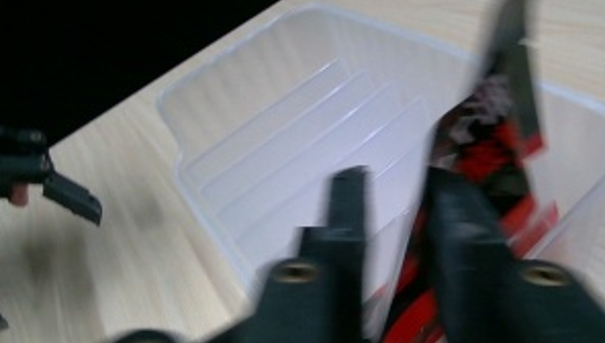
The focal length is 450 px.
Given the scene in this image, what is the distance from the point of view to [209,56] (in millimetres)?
527

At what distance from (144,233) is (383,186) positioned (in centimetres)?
18.5

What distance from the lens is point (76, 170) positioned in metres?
0.453

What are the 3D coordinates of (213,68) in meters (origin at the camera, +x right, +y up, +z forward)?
(-0.057, 0.067, 0.295)

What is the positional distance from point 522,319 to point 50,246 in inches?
15.82

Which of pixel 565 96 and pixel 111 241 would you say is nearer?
pixel 565 96

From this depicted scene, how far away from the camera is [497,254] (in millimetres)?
69

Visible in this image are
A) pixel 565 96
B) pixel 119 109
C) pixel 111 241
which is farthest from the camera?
pixel 119 109

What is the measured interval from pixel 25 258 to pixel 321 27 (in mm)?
301

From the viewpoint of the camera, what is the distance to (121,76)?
96.8cm

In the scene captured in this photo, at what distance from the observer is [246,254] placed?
0.288m

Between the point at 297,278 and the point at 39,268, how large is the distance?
14.35 inches

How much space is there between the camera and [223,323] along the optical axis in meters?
0.264

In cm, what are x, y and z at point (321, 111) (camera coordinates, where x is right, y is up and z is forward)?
(1.4, 4.2, 31.0)

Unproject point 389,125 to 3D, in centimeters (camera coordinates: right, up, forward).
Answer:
(6.0, 3.2, 30.4)

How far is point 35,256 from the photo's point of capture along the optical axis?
1.246 feet

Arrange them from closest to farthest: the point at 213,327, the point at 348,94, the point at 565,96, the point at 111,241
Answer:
the point at 565,96
the point at 213,327
the point at 348,94
the point at 111,241

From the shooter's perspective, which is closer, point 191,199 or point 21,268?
point 191,199

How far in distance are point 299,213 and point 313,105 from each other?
2.91 inches

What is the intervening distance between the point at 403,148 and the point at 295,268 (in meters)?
0.237

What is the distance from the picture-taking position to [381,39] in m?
0.252

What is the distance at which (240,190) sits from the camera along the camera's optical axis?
302mm

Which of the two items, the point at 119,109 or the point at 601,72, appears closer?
the point at 601,72
